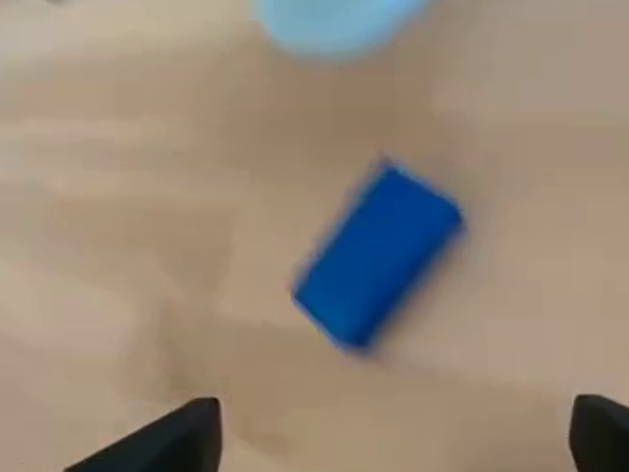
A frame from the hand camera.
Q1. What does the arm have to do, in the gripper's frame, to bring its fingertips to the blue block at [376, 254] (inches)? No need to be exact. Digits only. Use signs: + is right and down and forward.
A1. (0, 0, 4)

